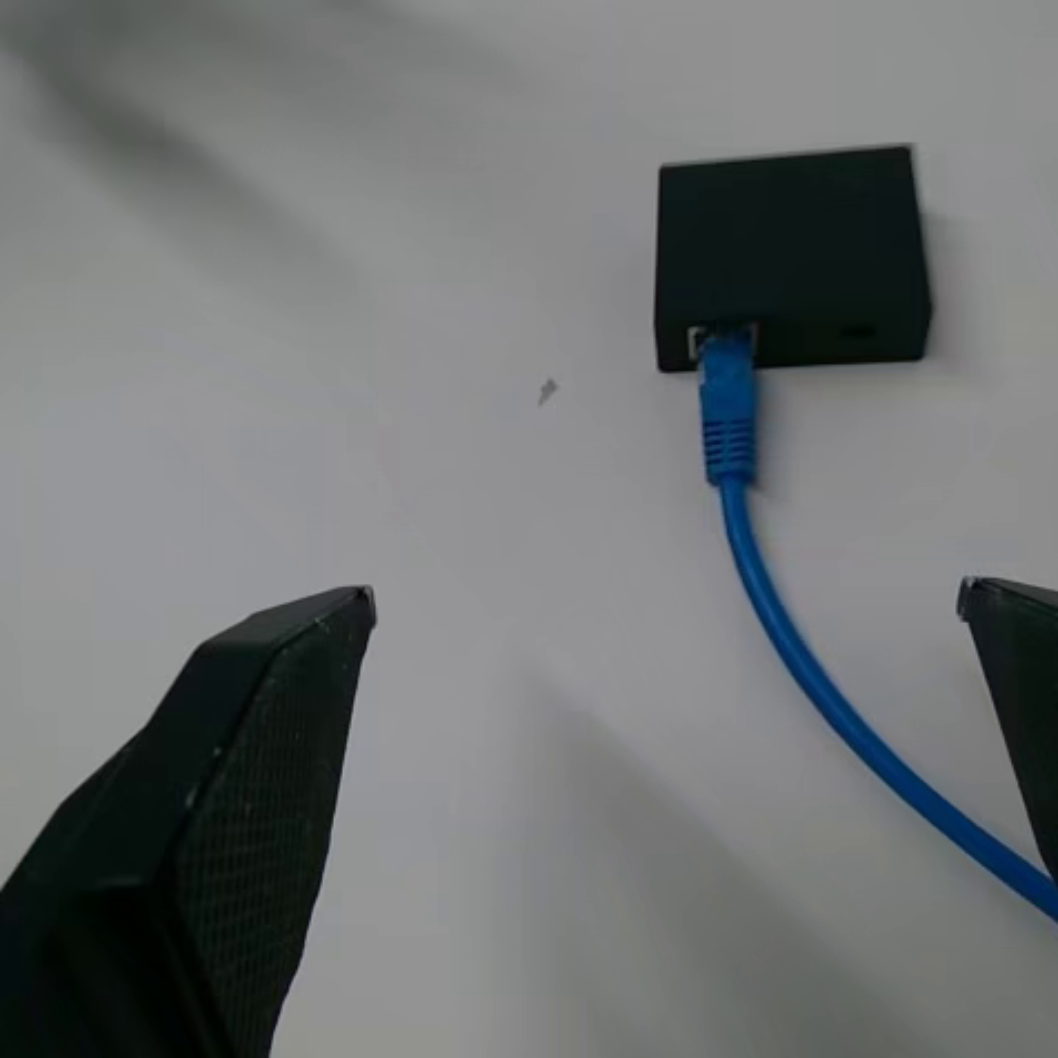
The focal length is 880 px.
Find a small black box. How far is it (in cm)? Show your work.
Pixel: (801, 245)
Endpoints: (658, 264), (924, 253)
Size in pixels = √((924 - 658)² + (264 - 253)²) = 266 px
Real size ≈ 5.4 cm
Distance from the camera = focal length × real size / size in pixels = 880 × 5.4 / 266 = 17.9 cm
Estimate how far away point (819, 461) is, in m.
0.178
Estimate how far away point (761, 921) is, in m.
0.143
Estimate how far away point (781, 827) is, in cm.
15.0
